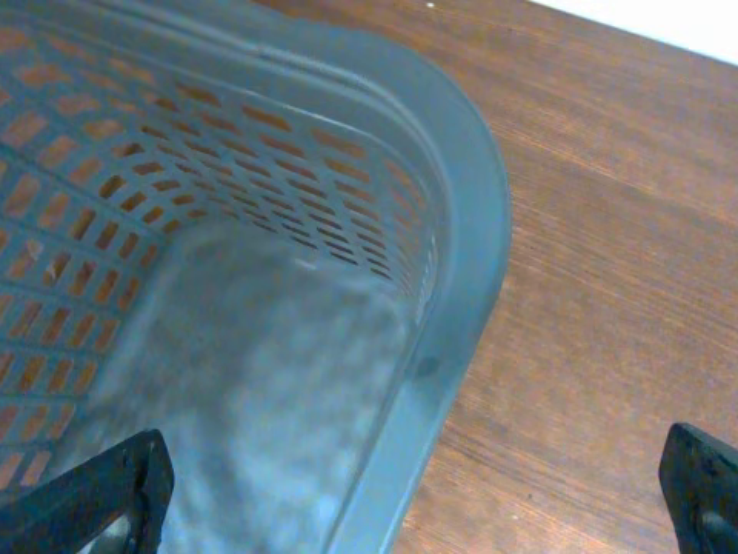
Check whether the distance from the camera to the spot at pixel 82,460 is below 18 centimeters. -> No.
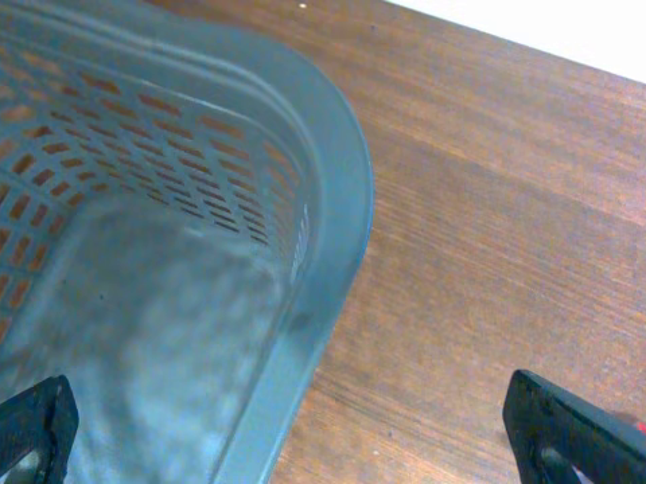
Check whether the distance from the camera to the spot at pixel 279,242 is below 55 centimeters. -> Yes.
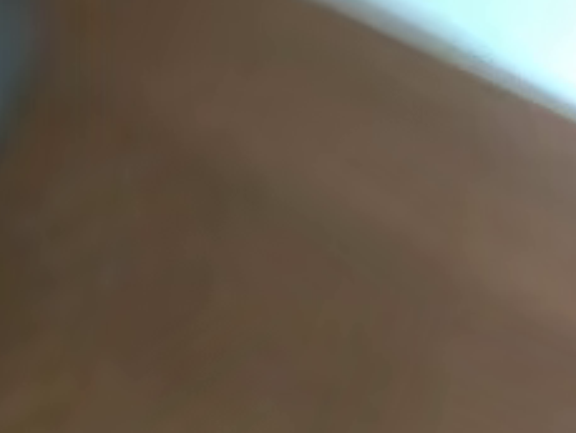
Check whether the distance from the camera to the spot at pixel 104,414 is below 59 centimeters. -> Yes.
